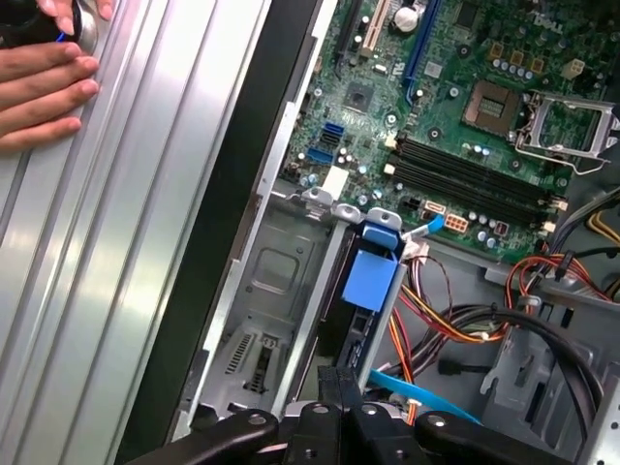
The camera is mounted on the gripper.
pixel (278, 258) → the disk located at (372, 282) length	166mm
camera depth of the disk located at (372, 282)	188mm
measured distance pixel (52, 386) to pixel (52, 435)	46mm
pixel (577, 77) z-depth	325mm
pixel (462, 441) z-depth	101mm
more remote of pixel (414, 393) and pixel (52, 386)	pixel (52, 386)
point-to-point distance pixel (462, 441)–pixel (414, 393)	139mm
range to pixel (441, 175)	324mm
